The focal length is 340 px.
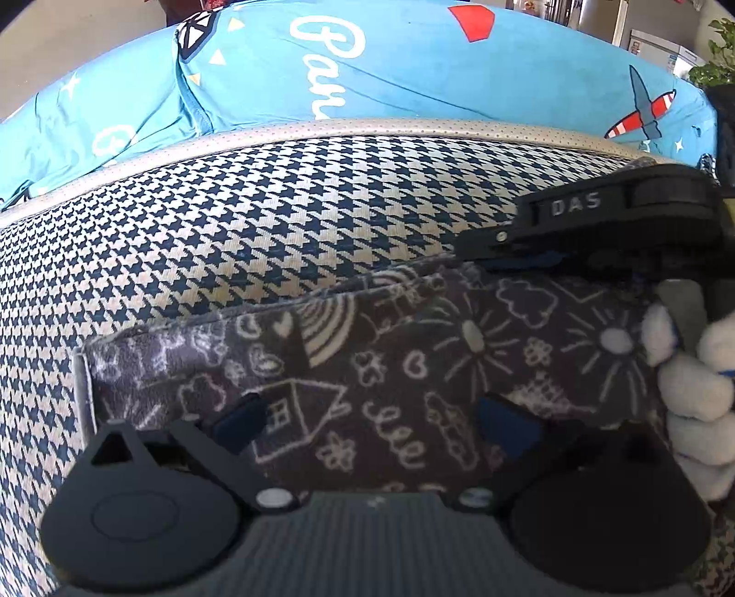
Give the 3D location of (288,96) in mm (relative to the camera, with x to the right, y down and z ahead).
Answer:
(-99, -249, 320)

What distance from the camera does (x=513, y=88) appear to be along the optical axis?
330 millimetres

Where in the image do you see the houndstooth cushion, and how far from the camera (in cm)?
[275,229], 24.7 cm

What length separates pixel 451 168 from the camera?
29.5 cm

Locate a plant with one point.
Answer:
(716,59)

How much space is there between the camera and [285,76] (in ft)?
0.997

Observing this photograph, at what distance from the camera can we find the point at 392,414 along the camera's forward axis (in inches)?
5.47

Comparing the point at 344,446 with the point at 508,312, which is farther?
the point at 508,312

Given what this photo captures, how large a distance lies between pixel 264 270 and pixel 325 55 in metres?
0.267

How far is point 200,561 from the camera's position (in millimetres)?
41

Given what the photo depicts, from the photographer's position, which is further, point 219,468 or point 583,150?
point 583,150

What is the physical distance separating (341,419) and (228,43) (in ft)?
1.326

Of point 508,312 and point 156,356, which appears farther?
point 508,312

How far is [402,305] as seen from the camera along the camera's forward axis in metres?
0.168

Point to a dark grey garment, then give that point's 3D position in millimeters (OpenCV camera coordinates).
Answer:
(413, 358), at (17, 19, 154)

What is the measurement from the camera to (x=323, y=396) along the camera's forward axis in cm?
14.3

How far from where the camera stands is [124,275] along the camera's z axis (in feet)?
0.733

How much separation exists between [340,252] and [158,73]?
0.339 metres

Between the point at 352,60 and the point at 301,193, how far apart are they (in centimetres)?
18.8

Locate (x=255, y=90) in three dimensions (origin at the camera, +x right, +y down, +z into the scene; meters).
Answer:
(-0.135, -0.256, 0.308)
